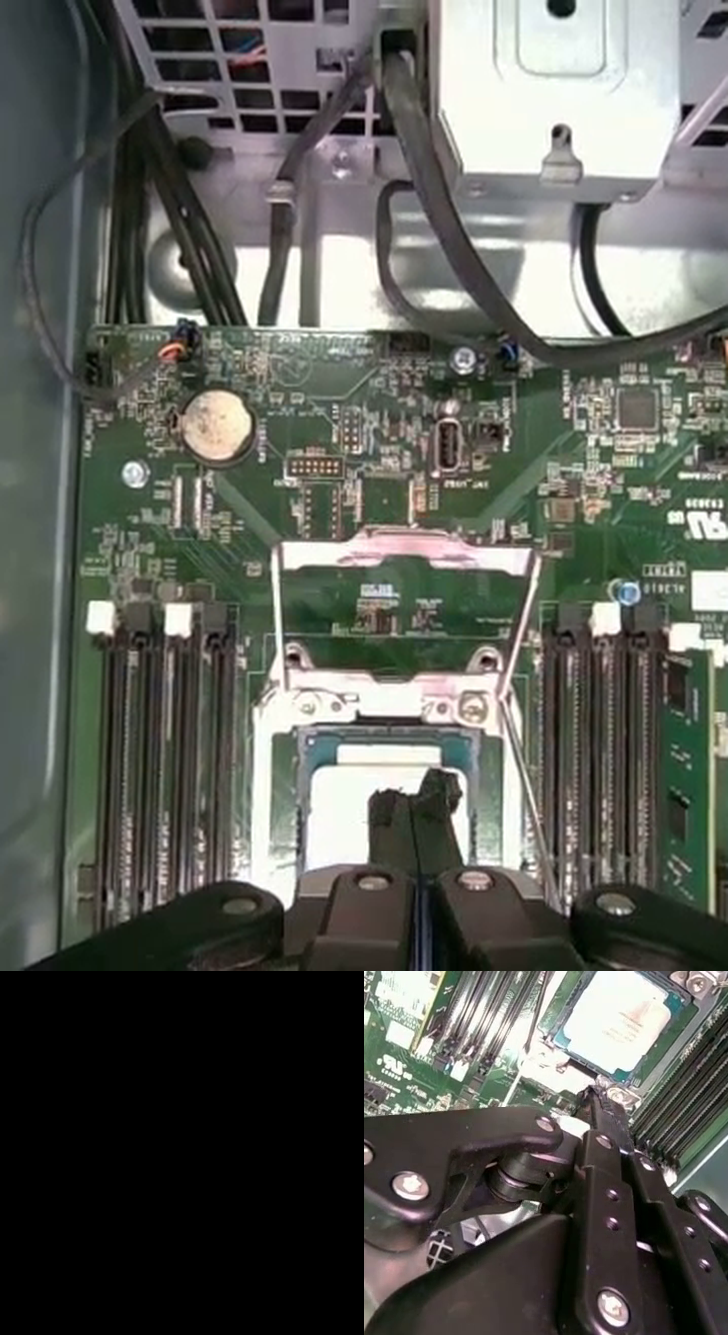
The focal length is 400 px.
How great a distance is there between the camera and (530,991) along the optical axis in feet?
0.65

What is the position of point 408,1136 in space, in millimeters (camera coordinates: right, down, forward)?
(-29, -4, 86)

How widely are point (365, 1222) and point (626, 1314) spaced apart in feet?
0.15

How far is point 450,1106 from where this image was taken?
0.24 metres

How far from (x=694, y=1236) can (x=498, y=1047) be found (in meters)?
0.16

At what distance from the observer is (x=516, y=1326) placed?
63 mm

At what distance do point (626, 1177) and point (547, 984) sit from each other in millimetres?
119

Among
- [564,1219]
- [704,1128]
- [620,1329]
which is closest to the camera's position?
[620,1329]

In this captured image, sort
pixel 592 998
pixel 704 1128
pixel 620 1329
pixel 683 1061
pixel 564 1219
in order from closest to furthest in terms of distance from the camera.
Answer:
pixel 620 1329, pixel 564 1219, pixel 592 998, pixel 683 1061, pixel 704 1128

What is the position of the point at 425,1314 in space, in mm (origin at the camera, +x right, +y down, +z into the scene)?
(-17, 23, 58)

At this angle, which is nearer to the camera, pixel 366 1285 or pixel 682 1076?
pixel 366 1285

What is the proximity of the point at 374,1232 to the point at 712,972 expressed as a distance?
0.19 m

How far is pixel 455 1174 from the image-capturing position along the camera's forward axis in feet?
0.32

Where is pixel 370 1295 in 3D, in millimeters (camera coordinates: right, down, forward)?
(-29, 23, 66)

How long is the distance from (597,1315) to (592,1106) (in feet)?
0.34

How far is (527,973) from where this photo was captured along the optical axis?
193 mm

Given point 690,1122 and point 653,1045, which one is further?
point 690,1122

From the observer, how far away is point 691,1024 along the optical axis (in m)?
0.20

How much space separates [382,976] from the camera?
203 millimetres

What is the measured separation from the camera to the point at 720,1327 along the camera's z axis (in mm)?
70

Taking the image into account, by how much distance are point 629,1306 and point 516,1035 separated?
173 mm

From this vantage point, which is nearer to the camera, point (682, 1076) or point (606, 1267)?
point (606, 1267)

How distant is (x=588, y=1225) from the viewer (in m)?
0.08
